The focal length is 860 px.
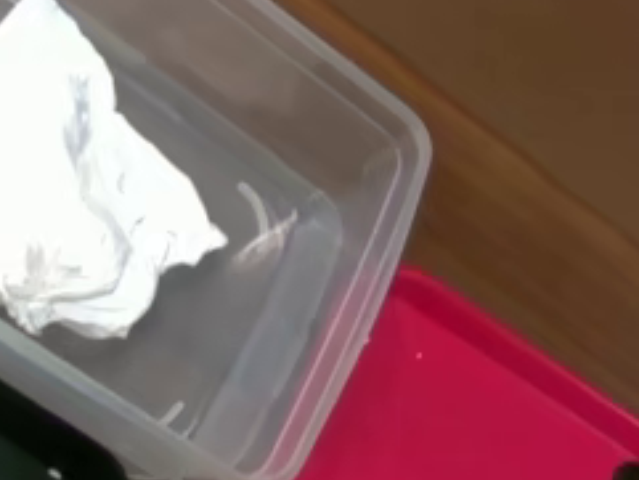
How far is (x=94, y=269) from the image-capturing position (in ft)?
1.225

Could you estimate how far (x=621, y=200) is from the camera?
58.0 cm

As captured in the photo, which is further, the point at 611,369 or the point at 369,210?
the point at 611,369

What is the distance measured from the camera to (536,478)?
1.614ft

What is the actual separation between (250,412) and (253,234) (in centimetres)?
11.0

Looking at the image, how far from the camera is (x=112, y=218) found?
393 mm

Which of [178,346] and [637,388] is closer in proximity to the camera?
[178,346]

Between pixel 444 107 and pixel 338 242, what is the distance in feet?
0.552

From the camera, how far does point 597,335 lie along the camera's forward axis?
0.557 meters

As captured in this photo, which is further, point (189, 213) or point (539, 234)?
point (539, 234)

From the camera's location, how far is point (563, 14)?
19.22 inches

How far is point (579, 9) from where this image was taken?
0.482 meters

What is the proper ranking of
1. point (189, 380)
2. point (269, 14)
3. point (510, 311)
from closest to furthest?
point (269, 14) < point (189, 380) < point (510, 311)

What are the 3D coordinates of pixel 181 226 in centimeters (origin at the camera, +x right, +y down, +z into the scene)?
(-6.7, -0.6, 41.2)

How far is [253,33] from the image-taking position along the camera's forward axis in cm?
38.1

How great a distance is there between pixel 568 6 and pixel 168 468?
32.8 centimetres

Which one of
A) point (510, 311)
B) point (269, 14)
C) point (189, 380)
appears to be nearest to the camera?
point (269, 14)

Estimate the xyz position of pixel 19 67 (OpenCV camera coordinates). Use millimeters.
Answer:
(-140, -80, 384)

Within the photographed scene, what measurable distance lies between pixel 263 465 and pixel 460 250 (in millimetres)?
250

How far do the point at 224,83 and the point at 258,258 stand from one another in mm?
91

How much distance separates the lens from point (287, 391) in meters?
0.343

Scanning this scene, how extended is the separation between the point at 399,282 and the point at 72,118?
7.79 inches

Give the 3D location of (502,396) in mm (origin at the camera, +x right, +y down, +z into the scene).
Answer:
(98, 86, 499)
